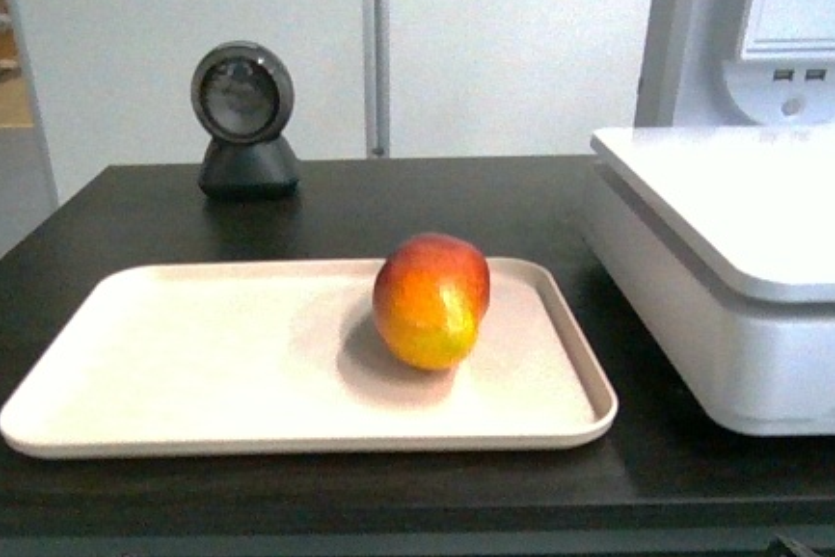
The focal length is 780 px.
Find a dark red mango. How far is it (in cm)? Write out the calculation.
Pixel: (430, 299)
Opposite edges: (375, 288), (485, 316)
Span in pixels = sqrt((485 - 375)^2 + (316 - 288)^2) = 114 px
Actual span ≈ 6.0 cm
Depth = focal length * actual span / span in pixels = 780 * 6.0 / 114 = 41.1 cm
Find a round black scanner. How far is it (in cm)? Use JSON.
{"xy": [245, 120], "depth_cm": 70.7}
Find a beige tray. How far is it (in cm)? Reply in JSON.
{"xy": [205, 365], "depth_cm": 44.1}
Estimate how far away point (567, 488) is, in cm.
33.9
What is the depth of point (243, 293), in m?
0.525
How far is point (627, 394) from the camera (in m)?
0.401
